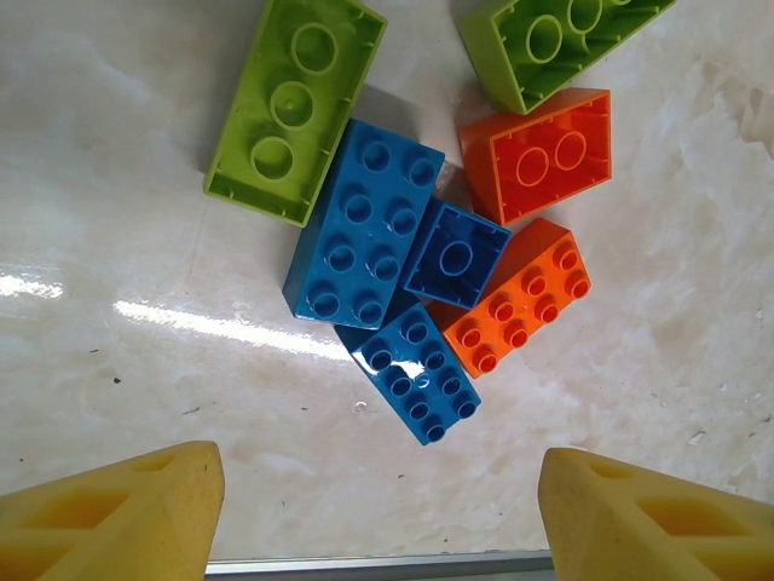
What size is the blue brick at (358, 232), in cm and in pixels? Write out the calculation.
True span: about 6.1 cm
Edge pixels: (325, 320), (396, 134)
Span in pixels = sqrt((396 - 325)^2 + (320 - 134)^2) = 199 px
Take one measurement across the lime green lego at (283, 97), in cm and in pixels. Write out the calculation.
True span: about 3.1 cm
Edge pixels: (240, 82), (346, 120)
Span in pixels = sqrt((346 - 240)^2 + (120 - 82)^2) = 113 px
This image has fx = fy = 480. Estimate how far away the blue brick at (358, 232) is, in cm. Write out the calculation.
Depth = focal length * true span / span in pixels = 480 * 6.1 / 199 = 14.7 cm
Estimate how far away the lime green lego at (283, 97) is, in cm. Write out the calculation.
Depth = focal length * true span / span in pixels = 480 * 3.1 / 113 = 13.2 cm
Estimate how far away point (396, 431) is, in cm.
21.8
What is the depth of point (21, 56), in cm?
11.7
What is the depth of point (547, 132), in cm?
16.1
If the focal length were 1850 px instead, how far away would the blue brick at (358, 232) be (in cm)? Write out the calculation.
Depth = focal length * true span / span in pixels = 1850 * 6.1 / 199 = 56.7 cm
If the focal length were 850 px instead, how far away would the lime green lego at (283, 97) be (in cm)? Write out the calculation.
Depth = focal length * true span / span in pixels = 850 * 3.1 / 113 = 23.3 cm
